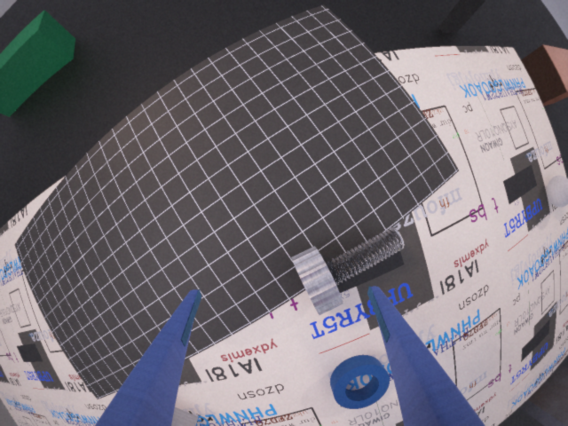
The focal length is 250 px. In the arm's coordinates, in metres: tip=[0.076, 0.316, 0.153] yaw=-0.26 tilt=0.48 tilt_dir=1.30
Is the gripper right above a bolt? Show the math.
Bolt: pixel (342, 267)
Where the gripper would land: (283, 269)
Gap right in the picture ≈ 0.042 m
Gap up in the picture ≈ 0.005 m
Picture right, in the arm's axes = (cos(yaw), sin(yaw)) = (cos(-0.26), sin(-0.26)) = (0.966, -0.257)
Picture up, in the arm's axes = (-sin(yaw), cos(yaw)) = (0.257, 0.966)
Move = gap right · picture right + gap up · picture up = 0.042 · (0.966, -0.257) + 0.005 · (0.257, 0.966) = (0.042, -0.006) m
Target = tip + move = (0.076, 0.316) + (0.042, -0.006) = (0.118, 0.310) m
Distance to move = √(0.042² + (-0.006)²) = 0.042 m
Lined up (within 0.02 m)? 0.042 ≥ 0.02, so no
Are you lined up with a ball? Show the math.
Ball: pixel (557, 191)
Where the gripper would land: (283, 269)
Gap right in the picture ≈ 0.349 m
Gap up in the picture ≈ 0.067 m
Picture right, in the arm's axes = (cos(yaw), sin(yaw)) = (cos(-0.26), sin(-0.26)) = (0.966, -0.257)
Picture up, in the arm's axes = (-sin(yaw), cos(yaw)) = (0.257, 0.966)
Move = gap right · picture right + gap up · picture up = 0.349 · (0.966, -0.257) + 0.067 · (0.257, 0.966) = (0.354, -0.025) m
Target = tip + move = (0.076, 0.316) + (0.354, -0.025) = (0.430, 0.291) m
Distance to move = √(0.354² + (-0.025)²) = 0.355 m
Lined up (within 0.02 m)? 0.355 ≥ 0.02, so no
